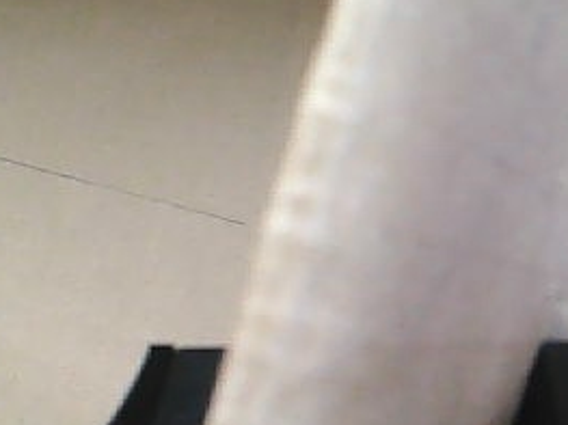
Query: which one closer to camera, point 171,9 or point 508,108? Tell me briefly.
Result: Point 508,108 is closest.
Query: Does the box seen at 560,33 or point 65,214 sit farther from the camera? Tell me briefly.
Result: I think point 65,214.
Query: Please report the distance between the lens and point 491,320. Tell me briefly.
Result: It's about 91 millimetres away.
Query: What is the direct line distance between the box seen at 560,33 and point 171,9? Tell me briefly.
Result: It comes to 294 millimetres.
